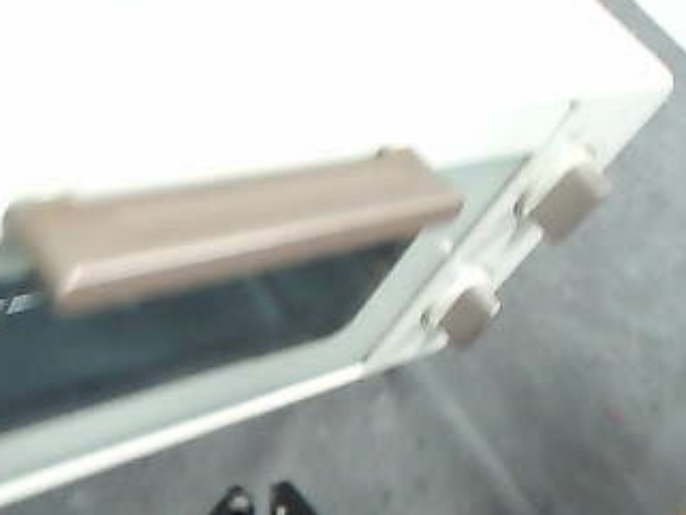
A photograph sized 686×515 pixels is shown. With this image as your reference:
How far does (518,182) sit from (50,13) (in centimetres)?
20.4

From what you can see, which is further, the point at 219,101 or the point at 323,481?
the point at 323,481

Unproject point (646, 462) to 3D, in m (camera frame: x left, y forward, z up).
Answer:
(-0.171, 0.566, -0.117)

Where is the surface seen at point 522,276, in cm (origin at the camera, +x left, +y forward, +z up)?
(-11.5, 63.4, -1.3)

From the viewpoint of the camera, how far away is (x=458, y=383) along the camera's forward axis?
1.762 feet

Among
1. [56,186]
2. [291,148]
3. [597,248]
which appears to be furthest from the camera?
[597,248]

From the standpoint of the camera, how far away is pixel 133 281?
0.711 ft

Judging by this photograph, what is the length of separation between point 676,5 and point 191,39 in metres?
1.40

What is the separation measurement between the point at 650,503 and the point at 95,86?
423 mm

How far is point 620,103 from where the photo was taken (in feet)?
1.24

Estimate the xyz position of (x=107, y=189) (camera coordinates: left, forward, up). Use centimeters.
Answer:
(5.6, 22.8, 1.6)

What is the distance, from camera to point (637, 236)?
0.74 meters

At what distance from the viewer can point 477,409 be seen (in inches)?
20.87

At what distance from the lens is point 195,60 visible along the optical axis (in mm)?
256

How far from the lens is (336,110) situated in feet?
0.89

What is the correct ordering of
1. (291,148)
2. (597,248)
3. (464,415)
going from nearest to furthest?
(291,148), (464,415), (597,248)

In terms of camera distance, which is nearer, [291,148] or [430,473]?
[291,148]

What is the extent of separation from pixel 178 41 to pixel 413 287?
0.20 metres

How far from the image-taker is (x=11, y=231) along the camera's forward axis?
21.7 centimetres

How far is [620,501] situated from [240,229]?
36.8cm

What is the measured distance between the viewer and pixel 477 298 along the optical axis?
0.44m

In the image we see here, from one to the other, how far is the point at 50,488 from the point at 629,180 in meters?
0.56

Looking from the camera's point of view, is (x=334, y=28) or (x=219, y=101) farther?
(x=334, y=28)
